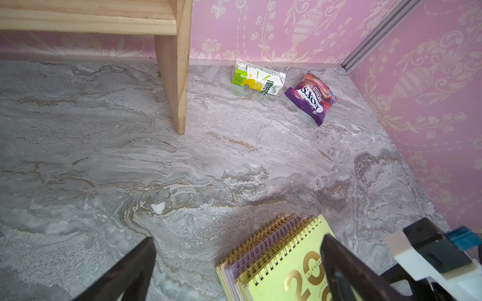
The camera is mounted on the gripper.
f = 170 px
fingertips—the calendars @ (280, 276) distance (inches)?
6.3 in
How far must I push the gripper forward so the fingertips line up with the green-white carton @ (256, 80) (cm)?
39.8 cm
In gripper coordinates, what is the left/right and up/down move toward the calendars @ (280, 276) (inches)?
Right 2.0 in / down 5.5 in
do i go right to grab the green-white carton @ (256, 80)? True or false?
True
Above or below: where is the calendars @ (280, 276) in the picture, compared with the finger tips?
Below
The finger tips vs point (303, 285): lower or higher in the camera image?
Higher
